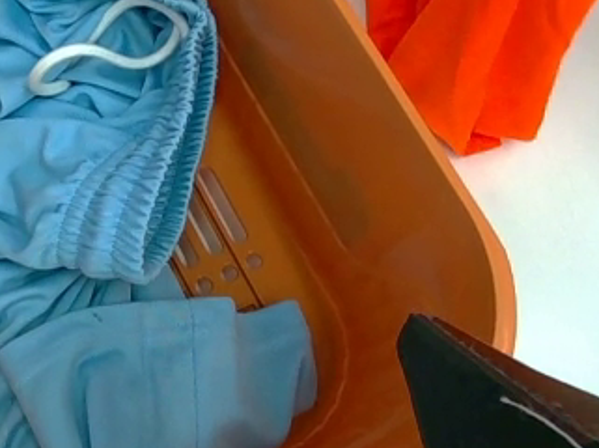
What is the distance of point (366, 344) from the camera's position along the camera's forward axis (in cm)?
38.5

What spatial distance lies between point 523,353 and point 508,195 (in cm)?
10.2

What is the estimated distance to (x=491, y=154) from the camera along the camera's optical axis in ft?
1.617

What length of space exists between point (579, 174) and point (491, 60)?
149 millimetres

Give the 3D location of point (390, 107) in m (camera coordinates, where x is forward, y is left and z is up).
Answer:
(0.298, -0.036, 0.046)

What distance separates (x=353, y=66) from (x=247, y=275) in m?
0.147

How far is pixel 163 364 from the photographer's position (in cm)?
33.5

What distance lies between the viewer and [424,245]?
0.313 metres

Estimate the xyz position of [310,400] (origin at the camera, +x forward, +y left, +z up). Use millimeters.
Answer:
(380, -5, -92)

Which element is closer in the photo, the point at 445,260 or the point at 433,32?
the point at 445,260

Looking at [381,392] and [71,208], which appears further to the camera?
[381,392]

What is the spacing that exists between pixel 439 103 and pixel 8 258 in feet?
0.844

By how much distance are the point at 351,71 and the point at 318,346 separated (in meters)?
0.159

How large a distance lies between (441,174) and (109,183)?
0.147 meters

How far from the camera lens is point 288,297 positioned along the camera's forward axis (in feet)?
1.345

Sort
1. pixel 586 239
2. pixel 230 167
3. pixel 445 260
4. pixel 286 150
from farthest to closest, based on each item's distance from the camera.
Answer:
pixel 586 239
pixel 230 167
pixel 286 150
pixel 445 260

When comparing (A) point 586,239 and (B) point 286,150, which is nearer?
(B) point 286,150

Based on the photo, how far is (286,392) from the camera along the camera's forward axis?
35.8 cm

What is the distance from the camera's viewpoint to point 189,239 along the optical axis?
16.22 inches

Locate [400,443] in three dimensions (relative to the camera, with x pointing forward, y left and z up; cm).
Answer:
(27.4, -3.7, -8.1)

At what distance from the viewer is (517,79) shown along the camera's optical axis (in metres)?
0.396

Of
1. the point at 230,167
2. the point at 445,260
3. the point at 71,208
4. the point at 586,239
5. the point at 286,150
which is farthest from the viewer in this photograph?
the point at 586,239

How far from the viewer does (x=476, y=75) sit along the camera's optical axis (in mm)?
400
